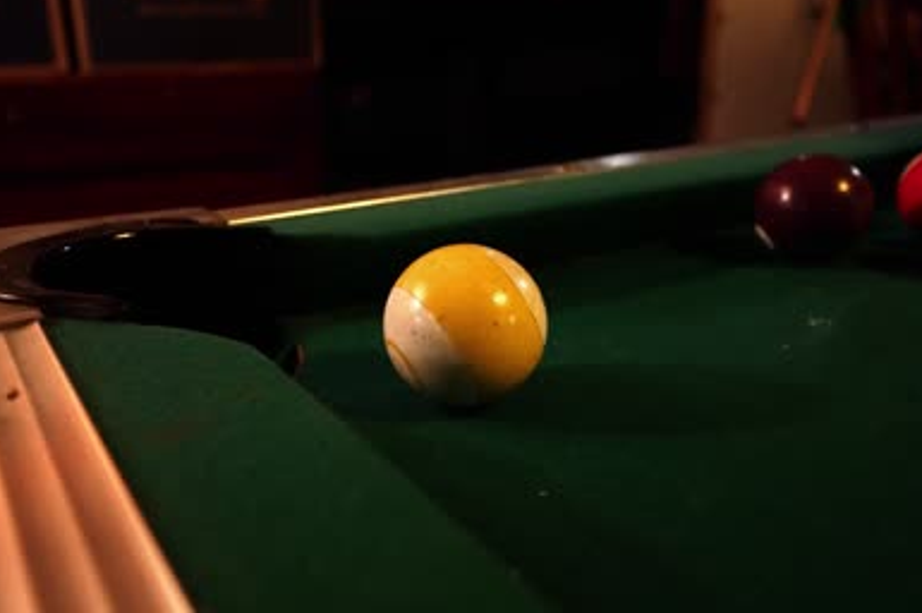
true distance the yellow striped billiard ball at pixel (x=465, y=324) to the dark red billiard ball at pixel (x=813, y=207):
22.4 cm
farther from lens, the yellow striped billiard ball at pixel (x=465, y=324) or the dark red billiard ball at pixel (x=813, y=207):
The dark red billiard ball
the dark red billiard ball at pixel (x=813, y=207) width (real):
5.7 cm
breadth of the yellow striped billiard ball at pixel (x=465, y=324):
5.7 cm
